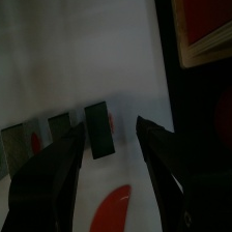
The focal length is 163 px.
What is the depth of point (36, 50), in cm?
17.7
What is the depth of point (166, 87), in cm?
18.1
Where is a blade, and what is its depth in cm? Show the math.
Position in the image: (110, 214)
Edges: (97, 211), (125, 215)
Apparent size = √((125 − 97)² + (215 − 211)²) = 28 px
Physical size ≈ 3.3 cm
Depth = focal length × physical size ÷ apparent size = 163 × 3.3 ÷ 28 = 19.2 cm
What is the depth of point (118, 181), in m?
0.182
